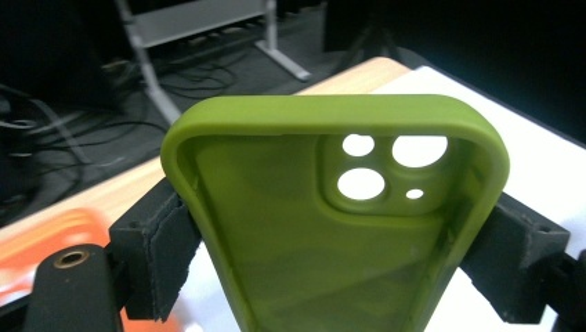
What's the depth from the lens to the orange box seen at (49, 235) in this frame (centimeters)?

17.9 cm

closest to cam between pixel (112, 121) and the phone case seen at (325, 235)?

the phone case seen at (325, 235)

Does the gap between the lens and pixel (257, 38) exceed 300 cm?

no

